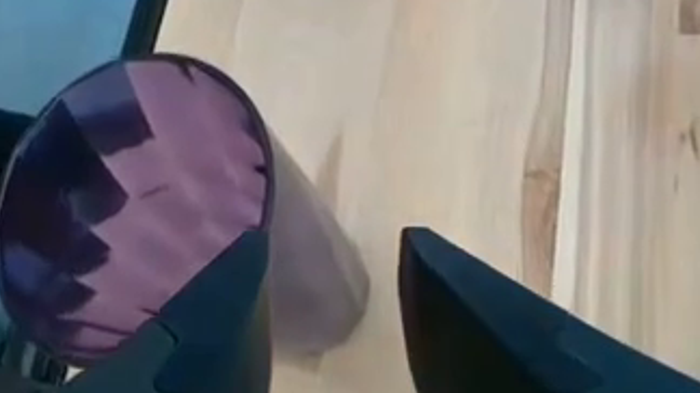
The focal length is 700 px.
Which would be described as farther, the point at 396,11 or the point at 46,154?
the point at 396,11

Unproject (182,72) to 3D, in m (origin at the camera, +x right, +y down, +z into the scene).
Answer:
(-0.049, -0.036, 0.197)

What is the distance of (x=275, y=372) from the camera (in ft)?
1.081

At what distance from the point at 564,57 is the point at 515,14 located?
0.033 metres

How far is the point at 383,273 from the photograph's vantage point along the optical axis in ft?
1.081

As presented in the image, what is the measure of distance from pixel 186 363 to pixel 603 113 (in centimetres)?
29.3

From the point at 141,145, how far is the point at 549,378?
0.166 metres

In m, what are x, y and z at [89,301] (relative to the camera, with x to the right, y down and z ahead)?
(-0.074, 0.030, 0.196)

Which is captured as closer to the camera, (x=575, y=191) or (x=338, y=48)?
(x=575, y=191)

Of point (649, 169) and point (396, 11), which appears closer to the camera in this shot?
point (649, 169)

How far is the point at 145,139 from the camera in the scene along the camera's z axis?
0.207 m

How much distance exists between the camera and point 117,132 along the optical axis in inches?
8.16

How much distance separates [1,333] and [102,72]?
19.6 cm

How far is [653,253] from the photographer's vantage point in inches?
11.93

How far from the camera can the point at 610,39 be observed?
332mm

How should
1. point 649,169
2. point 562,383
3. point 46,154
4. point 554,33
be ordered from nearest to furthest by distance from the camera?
1. point 562,383
2. point 46,154
3. point 649,169
4. point 554,33

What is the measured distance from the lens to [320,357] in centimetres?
32.6

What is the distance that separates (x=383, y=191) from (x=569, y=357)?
271 mm

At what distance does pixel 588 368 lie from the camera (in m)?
0.068

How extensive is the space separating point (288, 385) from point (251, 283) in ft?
0.829

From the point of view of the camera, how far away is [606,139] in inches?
12.62

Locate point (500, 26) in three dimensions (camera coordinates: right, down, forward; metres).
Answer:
(0.073, -0.084, 0.348)

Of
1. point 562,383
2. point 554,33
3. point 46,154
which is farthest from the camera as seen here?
point 554,33
